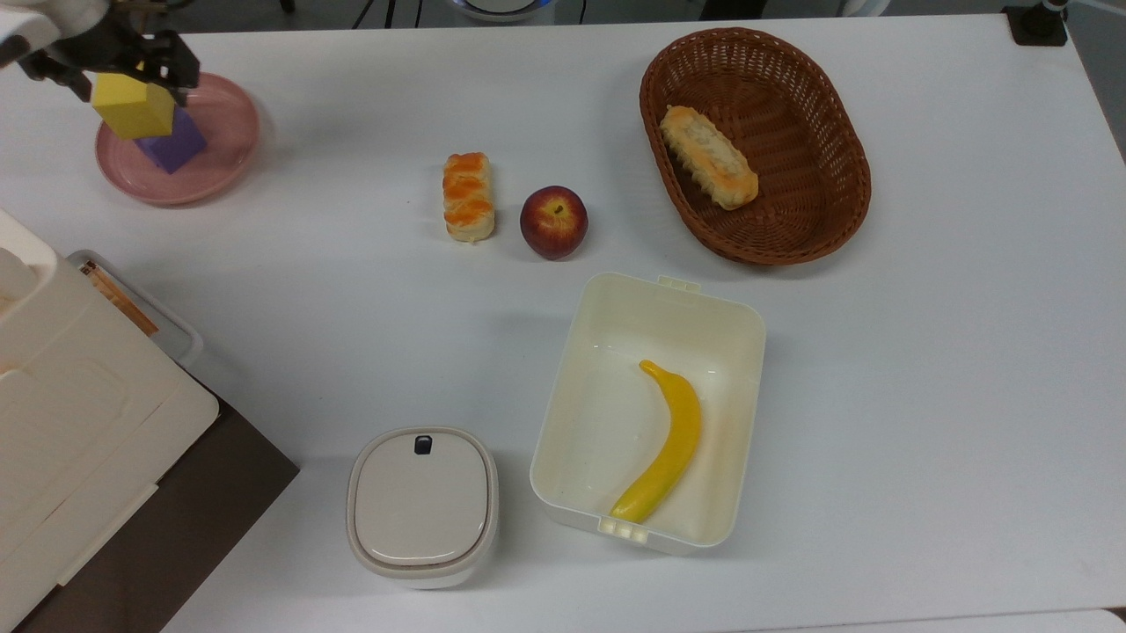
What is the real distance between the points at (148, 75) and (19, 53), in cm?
12.9
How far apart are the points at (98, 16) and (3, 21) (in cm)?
6.5
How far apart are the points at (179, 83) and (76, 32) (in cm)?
13.6
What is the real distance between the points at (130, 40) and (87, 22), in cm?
6.8
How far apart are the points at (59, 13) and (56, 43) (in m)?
0.051
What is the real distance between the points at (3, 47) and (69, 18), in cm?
5.0
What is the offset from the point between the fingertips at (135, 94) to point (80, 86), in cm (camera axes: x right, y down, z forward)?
-3.9, 0.0, -2.8
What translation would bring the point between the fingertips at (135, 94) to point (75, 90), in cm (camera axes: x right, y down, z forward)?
-4.3, 0.5, -3.0
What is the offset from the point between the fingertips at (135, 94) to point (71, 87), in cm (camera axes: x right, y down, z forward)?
-4.1, 0.4, -3.7
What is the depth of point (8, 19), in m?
0.577
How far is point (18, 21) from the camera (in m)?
0.578
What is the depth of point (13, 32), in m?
0.582
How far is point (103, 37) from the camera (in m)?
0.648
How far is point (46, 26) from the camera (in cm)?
59.3
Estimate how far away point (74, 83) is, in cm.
75.1
